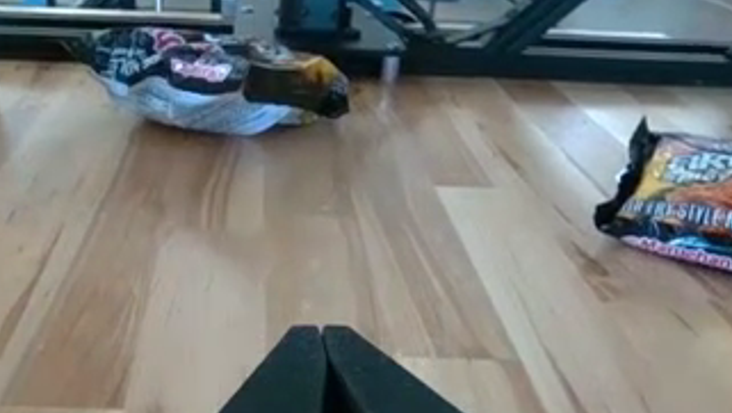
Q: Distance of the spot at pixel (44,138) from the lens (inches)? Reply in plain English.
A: The spot at pixel (44,138) has a depth from the camera of 15.5 inches.
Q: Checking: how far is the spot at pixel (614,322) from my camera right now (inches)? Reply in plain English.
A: Along the camera's viewing axis, the spot at pixel (614,322) is 11.3 inches out.
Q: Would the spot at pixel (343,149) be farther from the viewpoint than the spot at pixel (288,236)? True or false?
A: True
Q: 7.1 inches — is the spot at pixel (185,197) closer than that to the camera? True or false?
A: False
